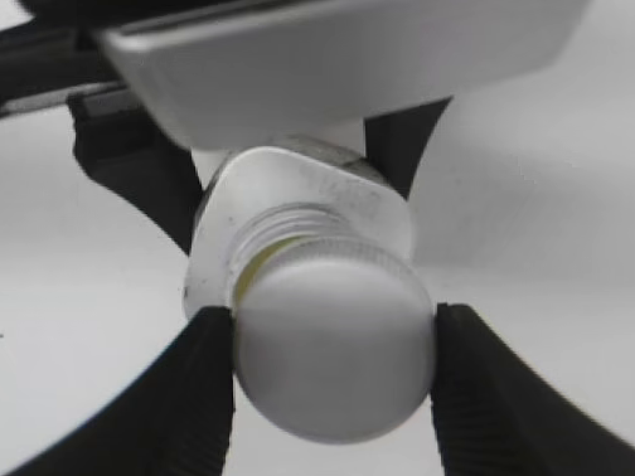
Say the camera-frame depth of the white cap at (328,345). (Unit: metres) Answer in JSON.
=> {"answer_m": 0.118}
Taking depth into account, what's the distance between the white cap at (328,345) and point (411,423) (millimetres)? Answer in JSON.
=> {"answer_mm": 209}
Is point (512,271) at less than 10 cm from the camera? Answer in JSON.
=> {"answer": false}
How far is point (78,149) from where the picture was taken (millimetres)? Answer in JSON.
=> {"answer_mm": 163}
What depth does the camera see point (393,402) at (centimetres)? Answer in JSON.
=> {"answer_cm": 11.9}
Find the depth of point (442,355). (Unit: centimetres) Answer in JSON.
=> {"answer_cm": 11.0}
